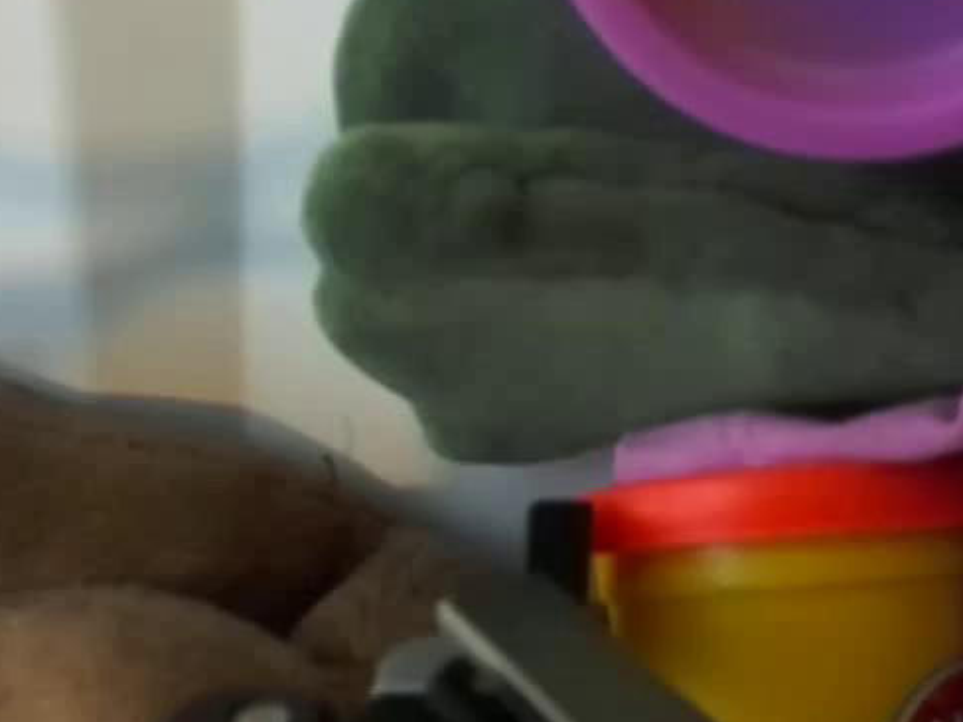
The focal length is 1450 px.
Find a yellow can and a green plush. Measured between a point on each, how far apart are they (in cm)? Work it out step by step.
Yellow can: pixel (788, 573), depth ≈ 14.4 cm
Green plush: pixel (587, 283), depth ≈ 15.7 cm
Offset across the image ≈ 3.6 cm
Depth offset = 15.7 - 14.4 = 1.3 cm
Total distance = √(offset across the image² + depth offset²) = √(3.6² + 1.3²) = 3.8 cm
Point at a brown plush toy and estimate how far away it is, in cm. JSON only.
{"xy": [105, 569], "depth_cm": 19.1}
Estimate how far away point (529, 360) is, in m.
0.162
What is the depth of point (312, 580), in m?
0.201
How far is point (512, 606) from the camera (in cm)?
12.7
